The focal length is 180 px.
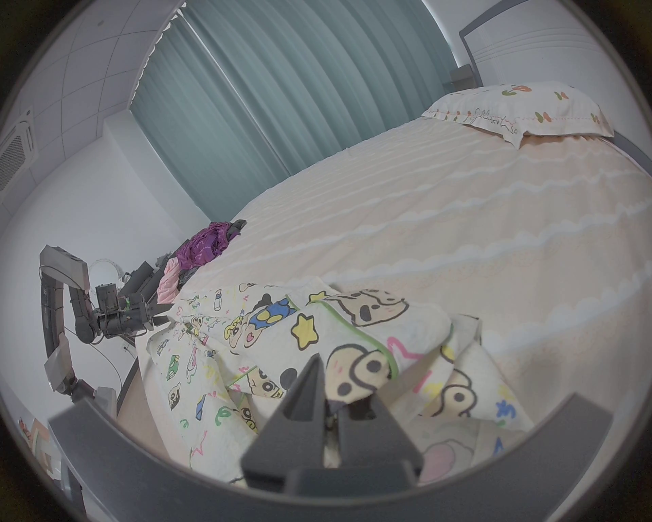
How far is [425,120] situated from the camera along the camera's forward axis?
0.64m

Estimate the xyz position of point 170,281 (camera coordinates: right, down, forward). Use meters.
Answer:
(-0.670, 0.085, 0.607)

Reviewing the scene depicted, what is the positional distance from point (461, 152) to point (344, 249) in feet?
1.01

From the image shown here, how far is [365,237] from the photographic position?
0.707 ft

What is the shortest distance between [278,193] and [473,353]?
1.01 meters

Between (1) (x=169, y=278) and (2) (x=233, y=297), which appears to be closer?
(2) (x=233, y=297)

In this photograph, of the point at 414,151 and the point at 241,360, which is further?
the point at 414,151

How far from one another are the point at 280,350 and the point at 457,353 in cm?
10.0

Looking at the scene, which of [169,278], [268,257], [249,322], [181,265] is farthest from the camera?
[181,265]

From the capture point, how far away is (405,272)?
149 mm

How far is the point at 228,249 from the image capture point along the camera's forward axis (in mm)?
586

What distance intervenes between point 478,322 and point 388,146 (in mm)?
639

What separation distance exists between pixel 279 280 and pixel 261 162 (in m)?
1.73

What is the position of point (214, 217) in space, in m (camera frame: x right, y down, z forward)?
(-1.622, -0.646, 2.273)

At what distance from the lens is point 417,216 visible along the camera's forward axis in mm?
191

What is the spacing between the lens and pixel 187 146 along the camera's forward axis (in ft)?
5.02

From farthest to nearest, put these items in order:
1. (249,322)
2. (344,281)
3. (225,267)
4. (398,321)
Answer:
(225,267) > (344,281) > (249,322) > (398,321)

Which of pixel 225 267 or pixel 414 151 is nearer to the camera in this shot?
pixel 414 151

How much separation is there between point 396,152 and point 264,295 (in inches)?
19.55

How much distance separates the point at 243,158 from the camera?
5.066ft

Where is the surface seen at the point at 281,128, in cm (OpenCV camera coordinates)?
(-38.2, -115.0, 127.9)

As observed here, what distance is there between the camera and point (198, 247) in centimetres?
64.7

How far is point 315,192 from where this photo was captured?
0.51 m
